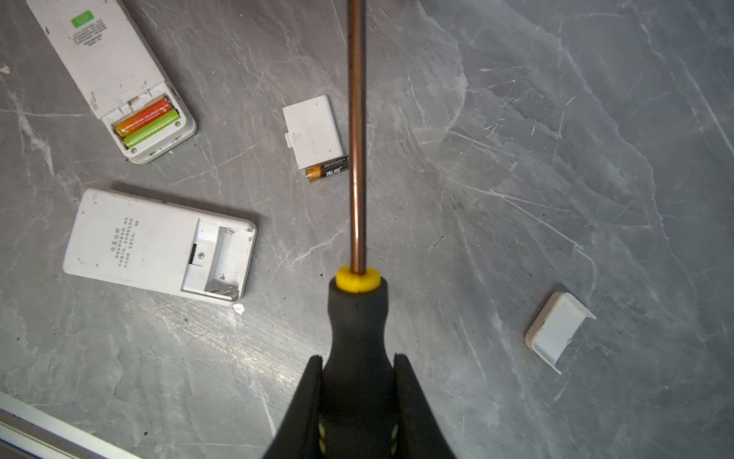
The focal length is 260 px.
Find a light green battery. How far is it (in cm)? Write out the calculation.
Pixel: (159, 123)
Edge pixels: (124, 144), (177, 113)
Size in the image = sqrt((177 - 124)^2 + (144 - 113)^2) = 61 px
Physical size ≈ 4.5 cm
Distance from the camera = focal length * physical size / size in the image = 260 * 4.5 / 61 = 19.2 cm
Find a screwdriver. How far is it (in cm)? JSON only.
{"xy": [337, 397], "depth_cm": 7.1}
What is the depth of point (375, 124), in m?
0.222
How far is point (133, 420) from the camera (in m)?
0.193
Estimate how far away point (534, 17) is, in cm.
24.2
